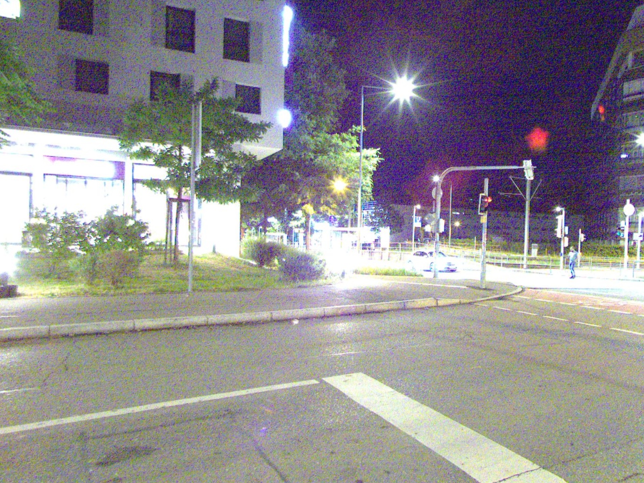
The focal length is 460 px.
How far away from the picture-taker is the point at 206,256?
54.3 feet

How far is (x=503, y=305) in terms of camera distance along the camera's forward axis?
10.2m

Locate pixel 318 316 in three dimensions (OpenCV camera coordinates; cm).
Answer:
(-7, 128, 825)

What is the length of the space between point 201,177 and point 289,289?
494cm

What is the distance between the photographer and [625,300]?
457 inches

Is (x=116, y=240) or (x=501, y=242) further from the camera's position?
(x=501, y=242)

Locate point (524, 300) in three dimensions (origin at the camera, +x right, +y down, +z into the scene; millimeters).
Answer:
(4973, 1405, 11196)

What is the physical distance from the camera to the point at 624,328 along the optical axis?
770cm

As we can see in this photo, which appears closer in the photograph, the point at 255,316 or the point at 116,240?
the point at 255,316

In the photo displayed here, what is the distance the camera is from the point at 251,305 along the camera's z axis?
8.29 m

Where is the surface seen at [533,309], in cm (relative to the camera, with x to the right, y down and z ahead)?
(457, 142, 986)

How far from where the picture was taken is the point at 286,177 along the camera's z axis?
3251 cm

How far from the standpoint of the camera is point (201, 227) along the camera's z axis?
69.0 feet

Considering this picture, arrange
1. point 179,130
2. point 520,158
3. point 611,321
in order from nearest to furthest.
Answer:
point 611,321, point 179,130, point 520,158

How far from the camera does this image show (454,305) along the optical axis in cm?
1015

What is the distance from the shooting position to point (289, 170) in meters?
34.1

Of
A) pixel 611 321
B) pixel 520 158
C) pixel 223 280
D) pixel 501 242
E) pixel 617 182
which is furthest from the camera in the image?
pixel 501 242

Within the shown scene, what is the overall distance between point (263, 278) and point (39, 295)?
4.98 m

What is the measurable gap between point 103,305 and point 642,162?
212 feet

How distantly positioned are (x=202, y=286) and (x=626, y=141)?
2499 inches

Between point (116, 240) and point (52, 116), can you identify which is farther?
point (52, 116)

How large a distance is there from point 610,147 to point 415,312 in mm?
62453

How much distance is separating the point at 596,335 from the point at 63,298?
8.72 metres
